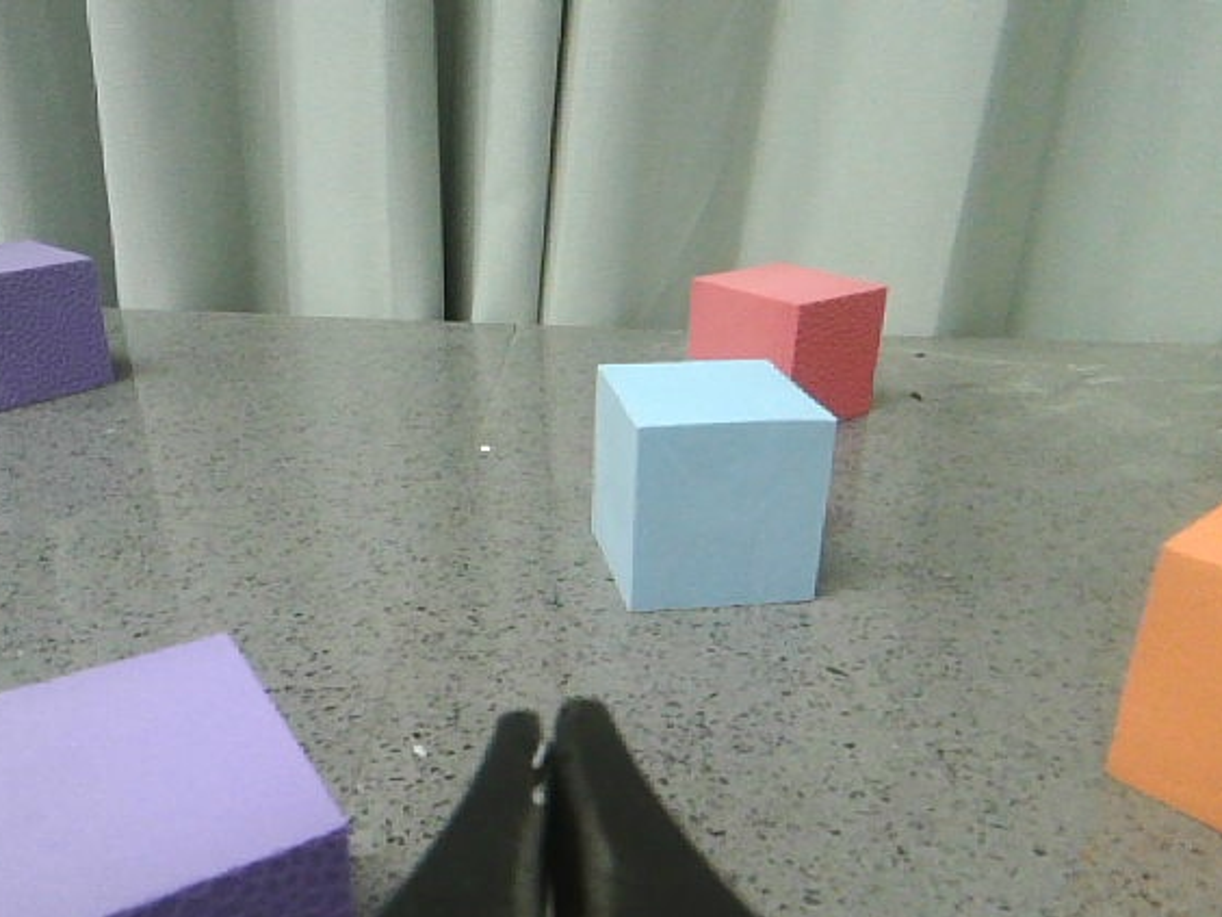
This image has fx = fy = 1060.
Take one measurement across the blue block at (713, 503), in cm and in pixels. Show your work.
Actual size ≈ 8.3 cm
Opposite edges: (713, 360), (713, 605)
Apparent size = 605 - 360 = 245 px
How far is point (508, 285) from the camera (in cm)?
62.5
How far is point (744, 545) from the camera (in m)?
0.324
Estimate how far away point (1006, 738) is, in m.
0.270
